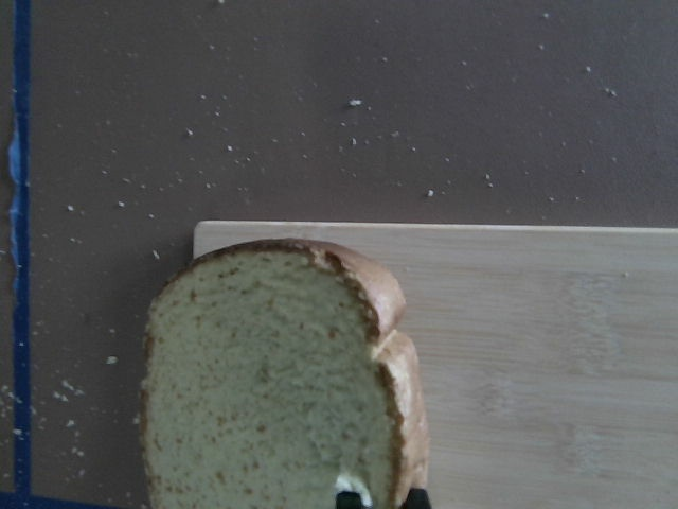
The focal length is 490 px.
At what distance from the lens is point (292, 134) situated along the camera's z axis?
230 mm

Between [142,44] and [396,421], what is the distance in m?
0.22

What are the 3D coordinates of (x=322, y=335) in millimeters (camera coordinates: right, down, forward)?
(-6, 26, 154)

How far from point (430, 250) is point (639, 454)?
0.360 ft

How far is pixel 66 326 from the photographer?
25.6 cm

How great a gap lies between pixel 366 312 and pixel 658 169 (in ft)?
0.47

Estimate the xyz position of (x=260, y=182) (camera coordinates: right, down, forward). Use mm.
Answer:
(-38, -33, 234)

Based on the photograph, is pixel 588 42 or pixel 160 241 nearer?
pixel 588 42

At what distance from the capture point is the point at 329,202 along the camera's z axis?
0.23 m

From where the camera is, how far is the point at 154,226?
0.806ft

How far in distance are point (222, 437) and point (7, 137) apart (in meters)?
0.21

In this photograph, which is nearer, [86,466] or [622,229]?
[622,229]

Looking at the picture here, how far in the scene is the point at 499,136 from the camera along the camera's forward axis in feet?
0.69

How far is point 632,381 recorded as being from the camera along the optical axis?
18.5 cm

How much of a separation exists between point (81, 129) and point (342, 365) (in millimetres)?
196

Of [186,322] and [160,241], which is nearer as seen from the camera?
[186,322]

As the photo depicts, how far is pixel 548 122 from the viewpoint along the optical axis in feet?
0.68

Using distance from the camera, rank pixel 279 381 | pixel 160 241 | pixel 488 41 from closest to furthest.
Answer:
pixel 279 381, pixel 488 41, pixel 160 241

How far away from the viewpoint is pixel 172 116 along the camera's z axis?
0.24 metres

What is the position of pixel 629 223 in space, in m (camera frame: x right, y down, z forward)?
(0.119, -0.012, 0.201)

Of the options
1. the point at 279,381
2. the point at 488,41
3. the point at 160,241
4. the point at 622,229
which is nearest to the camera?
the point at 279,381

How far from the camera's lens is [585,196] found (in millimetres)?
205

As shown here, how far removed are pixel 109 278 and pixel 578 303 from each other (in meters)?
0.22
